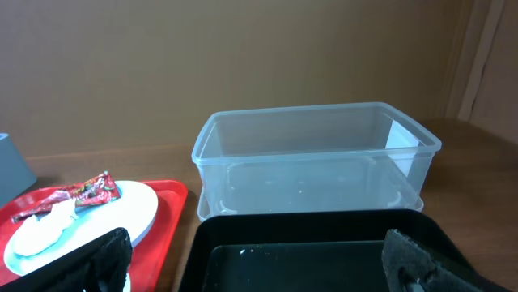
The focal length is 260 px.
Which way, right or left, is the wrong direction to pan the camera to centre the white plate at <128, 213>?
right
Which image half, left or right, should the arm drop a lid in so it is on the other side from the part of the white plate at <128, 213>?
right
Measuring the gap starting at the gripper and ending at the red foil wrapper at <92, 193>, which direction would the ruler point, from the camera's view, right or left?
left
